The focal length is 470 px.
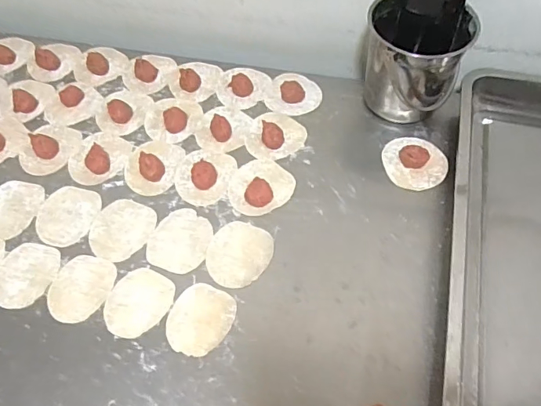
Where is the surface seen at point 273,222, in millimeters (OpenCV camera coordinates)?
(3, 24, 584)

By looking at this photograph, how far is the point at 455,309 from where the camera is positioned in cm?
47.3

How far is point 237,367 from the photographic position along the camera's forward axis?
0.493m

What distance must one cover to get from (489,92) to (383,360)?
1.305 ft

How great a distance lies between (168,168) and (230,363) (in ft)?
0.884

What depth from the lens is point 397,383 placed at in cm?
47.5

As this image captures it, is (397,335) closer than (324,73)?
Yes

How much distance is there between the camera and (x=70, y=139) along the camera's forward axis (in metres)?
0.657

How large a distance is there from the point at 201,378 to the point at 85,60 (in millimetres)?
519

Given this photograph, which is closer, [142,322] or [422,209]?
[142,322]

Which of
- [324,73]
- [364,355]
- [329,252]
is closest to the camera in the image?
[364,355]

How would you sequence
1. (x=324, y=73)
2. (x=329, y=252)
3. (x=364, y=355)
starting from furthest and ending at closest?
(x=324, y=73) > (x=329, y=252) > (x=364, y=355)

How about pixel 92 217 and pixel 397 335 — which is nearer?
pixel 397 335

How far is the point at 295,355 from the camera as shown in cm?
49.5

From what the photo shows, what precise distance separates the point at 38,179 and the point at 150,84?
0.214 metres

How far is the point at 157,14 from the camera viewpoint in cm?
72.0

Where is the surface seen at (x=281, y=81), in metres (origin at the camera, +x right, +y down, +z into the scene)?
(0.017, -0.181, 0.702)

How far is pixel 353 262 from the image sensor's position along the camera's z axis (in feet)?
1.805

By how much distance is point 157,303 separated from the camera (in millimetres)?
531

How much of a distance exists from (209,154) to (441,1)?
355 millimetres

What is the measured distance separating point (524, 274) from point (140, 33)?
66.1 centimetres

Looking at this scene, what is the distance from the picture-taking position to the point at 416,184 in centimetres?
60.5

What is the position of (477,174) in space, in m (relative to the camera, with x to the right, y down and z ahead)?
(0.271, -0.037, 0.614)
